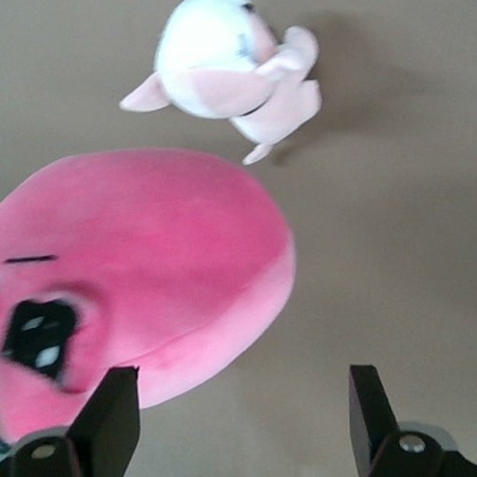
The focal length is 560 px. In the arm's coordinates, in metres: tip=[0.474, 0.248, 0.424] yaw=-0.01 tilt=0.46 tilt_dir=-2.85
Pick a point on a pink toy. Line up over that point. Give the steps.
Pink toy: pixel (165, 248)
Where the gripper would land: (449, 148)
Offset right in the image ~ -0.084 m
Offset up in the image ~ 0.004 m
Image right, in the arm's axes = (cos(yaw), sin(yaw)) = (cos(-0.01), sin(-0.01)) = (1.000, -0.010)
Image up, in the arm's axes = (-sin(yaw), cos(yaw)) = (0.010, 1.000)
Move = offset right * image right + offset up * image up = -0.084 * (1.000, -0.010) + 0.004 * (0.010, 1.000) = (-0.084, 0.005) m
New position = tip + move = (0.474, 0.248) + (-0.084, 0.005) = (0.390, 0.253) m
Distance to move = sqrt((-0.084)**2 + 0.005**2) = 0.084 m
Lined up to begin with (within 0.02 m)? 0.084 >= 0.02, so no
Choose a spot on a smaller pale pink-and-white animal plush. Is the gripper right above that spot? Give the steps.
Smaller pale pink-and-white animal plush: pixel (222, 66)
Where the gripper would land: (449, 148)
Offset right in the image ~ -0.155 m
Offset up in the image ~ 0.082 m
Image right, in the arm's axes = (cos(yaw), sin(yaw)) = (cos(-0.01), sin(-0.01)) = (1.000, -0.010)
Image up, in the arm's axes = (-sin(yaw), cos(yaw)) = (0.010, 1.000)
Move = offset right * image right + offset up * image up = -0.155 * (1.000, -0.010) + 0.082 * (0.010, 1.000) = (-0.154, 0.084) m
New position = tip + move = (0.474, 0.248) + (-0.154, 0.084) = (0.320, 0.332) m
Distance to move = sqrt((-0.154)**2 + 0.084**2) = 0.175 m
Lined up (within 0.02 m)? 0.175 >= 0.02, so no
